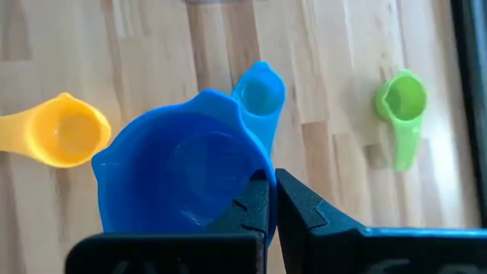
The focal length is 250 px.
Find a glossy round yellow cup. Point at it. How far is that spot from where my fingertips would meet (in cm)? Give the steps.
Where the fingertips would meet: pixel (272, 180), depth ≈ 10.9 cm
Glossy round yellow cup: pixel (56, 132), depth ≈ 27.8 cm
Ahead = object depth - fingertip depth = 27.8 - 10.9 = 16.9 cm
Right of the fingertips ≈ -22.9 cm
Down from the fingertips ≈ -2.4 cm
Total distance = √(ahead² + right² + down²) = √(16.9² + (-22.9)² + (-2.4)²) = 28.6 cm
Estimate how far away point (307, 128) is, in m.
0.344
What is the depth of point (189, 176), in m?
0.135
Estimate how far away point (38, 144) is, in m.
0.254
